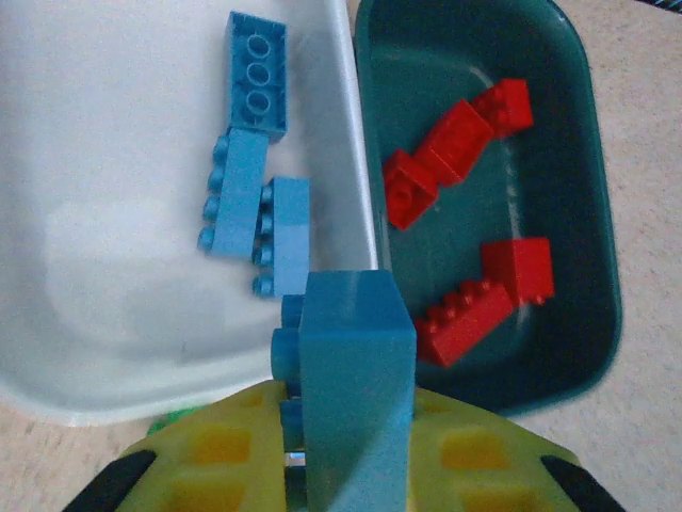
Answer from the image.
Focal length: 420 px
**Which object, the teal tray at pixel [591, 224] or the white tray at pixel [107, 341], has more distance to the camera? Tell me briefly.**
Farther: the teal tray

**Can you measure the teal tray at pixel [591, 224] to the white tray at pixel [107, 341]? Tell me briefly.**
Looks like 287 millimeters.

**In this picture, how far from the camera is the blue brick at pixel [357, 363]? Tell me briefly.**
About 58 millimeters.

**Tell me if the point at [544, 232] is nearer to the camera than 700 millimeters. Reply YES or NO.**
YES

